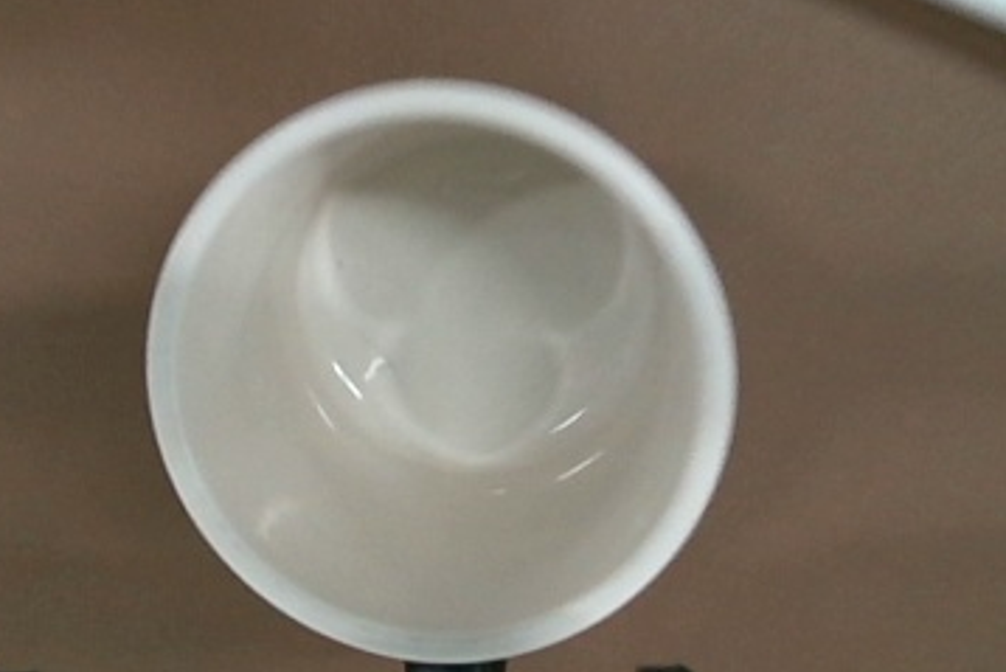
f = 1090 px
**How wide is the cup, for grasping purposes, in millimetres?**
99

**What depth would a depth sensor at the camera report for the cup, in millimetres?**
239

